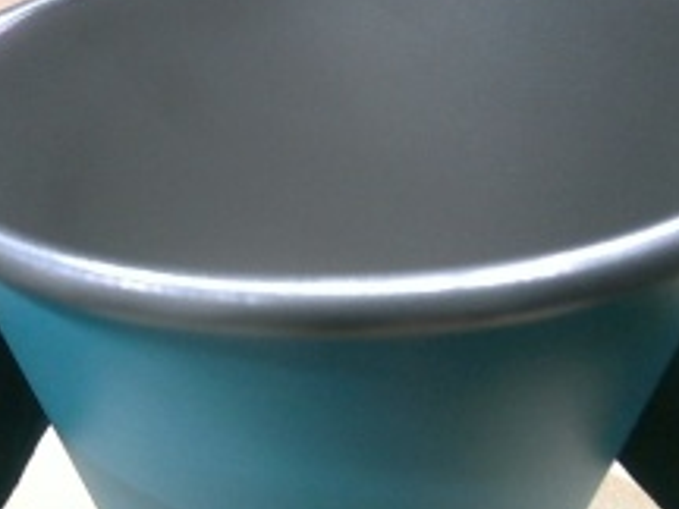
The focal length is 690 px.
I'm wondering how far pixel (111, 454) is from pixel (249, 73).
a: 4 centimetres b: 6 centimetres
b
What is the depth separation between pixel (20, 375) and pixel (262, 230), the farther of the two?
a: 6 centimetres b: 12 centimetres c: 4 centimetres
c
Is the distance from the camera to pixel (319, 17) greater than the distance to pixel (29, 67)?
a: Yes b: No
a
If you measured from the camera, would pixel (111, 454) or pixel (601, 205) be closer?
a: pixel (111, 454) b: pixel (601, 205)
a
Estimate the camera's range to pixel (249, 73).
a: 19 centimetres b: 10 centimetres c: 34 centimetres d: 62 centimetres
b
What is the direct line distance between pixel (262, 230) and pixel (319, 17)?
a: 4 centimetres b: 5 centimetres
a
